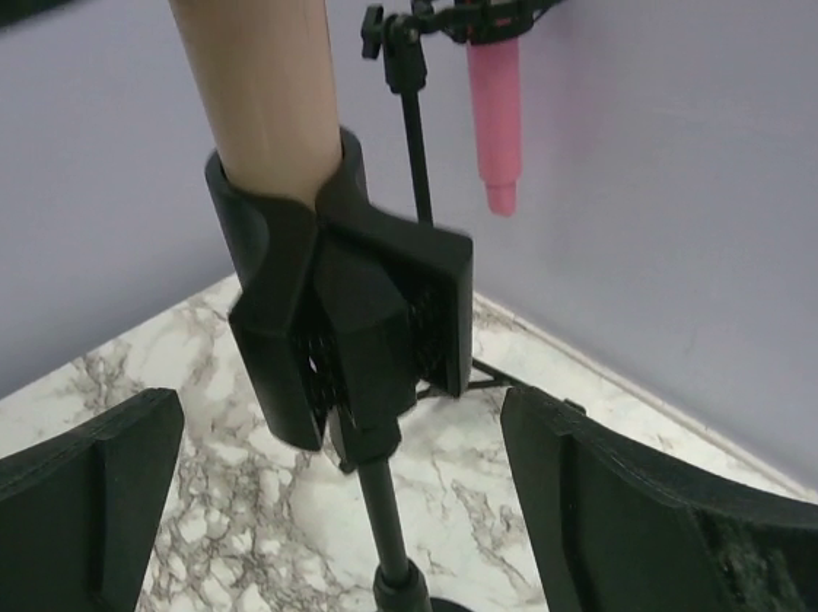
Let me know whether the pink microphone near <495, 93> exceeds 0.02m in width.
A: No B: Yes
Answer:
B: Yes
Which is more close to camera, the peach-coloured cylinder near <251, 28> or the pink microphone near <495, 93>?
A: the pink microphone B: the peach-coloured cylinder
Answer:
B: the peach-coloured cylinder
